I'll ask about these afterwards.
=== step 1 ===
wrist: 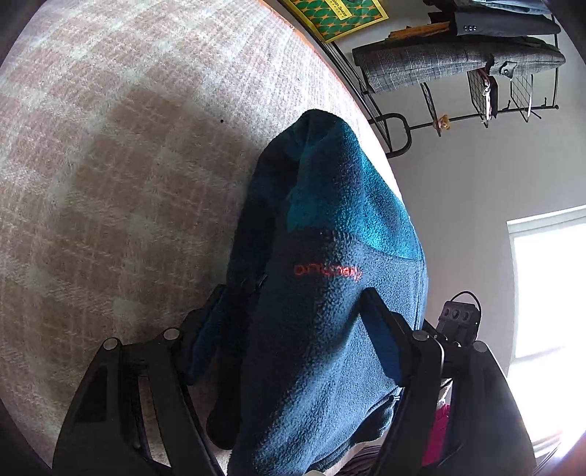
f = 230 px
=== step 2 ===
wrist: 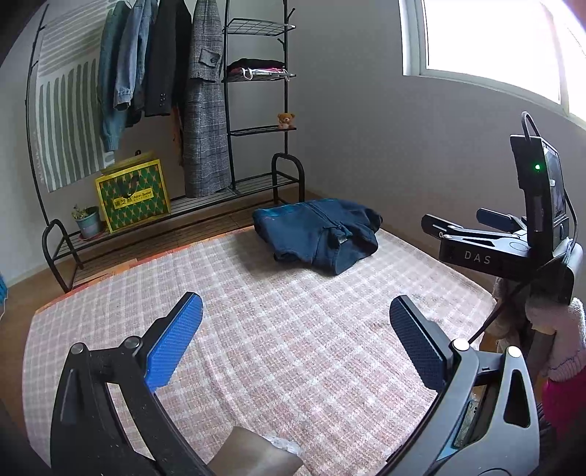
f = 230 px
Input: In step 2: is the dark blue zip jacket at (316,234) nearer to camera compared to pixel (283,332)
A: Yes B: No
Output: B: No
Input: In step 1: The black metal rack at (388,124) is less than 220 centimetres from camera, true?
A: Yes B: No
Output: A: Yes
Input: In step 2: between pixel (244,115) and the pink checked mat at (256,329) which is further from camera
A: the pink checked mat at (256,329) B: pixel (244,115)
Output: B: pixel (244,115)
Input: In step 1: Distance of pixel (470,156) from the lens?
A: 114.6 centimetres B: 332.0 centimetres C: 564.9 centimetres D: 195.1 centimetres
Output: A: 114.6 centimetres
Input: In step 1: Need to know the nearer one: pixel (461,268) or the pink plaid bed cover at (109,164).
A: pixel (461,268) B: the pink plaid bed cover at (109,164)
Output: B: the pink plaid bed cover at (109,164)
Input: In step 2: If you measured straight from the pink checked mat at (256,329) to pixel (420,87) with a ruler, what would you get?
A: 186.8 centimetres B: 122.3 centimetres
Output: B: 122.3 centimetres
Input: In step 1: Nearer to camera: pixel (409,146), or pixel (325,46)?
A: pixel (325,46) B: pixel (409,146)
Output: A: pixel (325,46)
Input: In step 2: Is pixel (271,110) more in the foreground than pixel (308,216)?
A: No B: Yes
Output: A: No
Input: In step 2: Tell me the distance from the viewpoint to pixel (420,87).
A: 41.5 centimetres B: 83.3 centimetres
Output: B: 83.3 centimetres
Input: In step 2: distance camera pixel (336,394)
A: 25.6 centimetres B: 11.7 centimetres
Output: A: 25.6 centimetres
